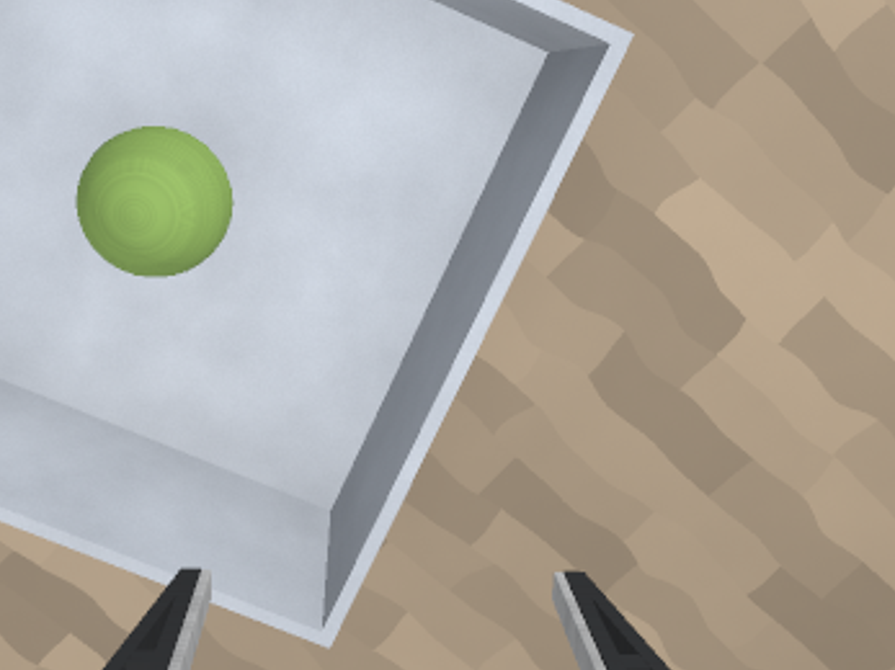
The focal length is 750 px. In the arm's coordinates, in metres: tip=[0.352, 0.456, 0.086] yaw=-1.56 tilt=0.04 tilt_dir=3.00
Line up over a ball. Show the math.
Ball: at (153, 202)
Where the gripper would land: (373, 385)
Error right in the image ≈ -0.057 m
Error up in the image ≈ 0.068 m
Image right, in the arm's axes = (cos(yaw), sin(yaw)) = (cos(-1.56), sin(-1.56)) = (0.011, -1.000)
Image up, in the arm's axes = (-sin(yaw), cos(yaw)) = (1.000, 0.011)
Move = error right × image right + error up × image up = -0.057 × (0.011, -1.000) + 0.068 × (1.000, 0.011) = (0.067, 0.058) m
Goal = tip + move = (0.352, 0.456) + (0.067, 0.058) = (0.419, 0.514) m
Length of the move = √(0.067² + 0.058²) = 0.089 m
Already lined up (within 0.02 m)? 0.089 ≥ 0.02, so no
